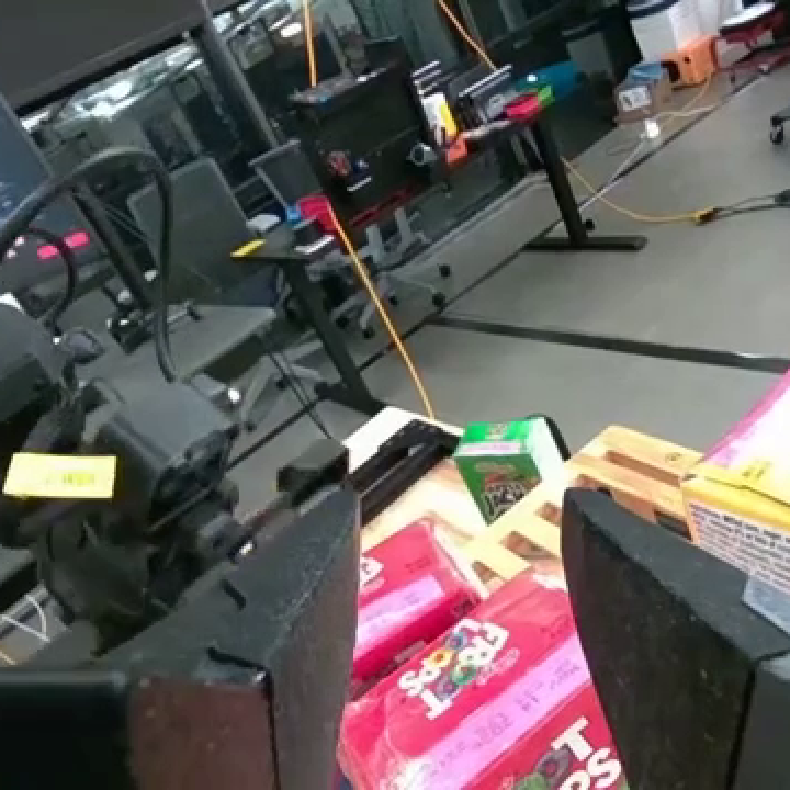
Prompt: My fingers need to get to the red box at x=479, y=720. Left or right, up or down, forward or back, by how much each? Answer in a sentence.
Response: For the jaws to reach the red box at x=479, y=720, they need to travel 1 centimeter to the right, 7 centimeters down and 3 centimeters forward.

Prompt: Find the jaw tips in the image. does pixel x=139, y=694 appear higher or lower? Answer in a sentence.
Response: Pixel x=139, y=694 is lower in the image.

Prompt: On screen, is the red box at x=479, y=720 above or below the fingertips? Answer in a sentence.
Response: In the shot, the red box at x=479, y=720 is below the fingertips.

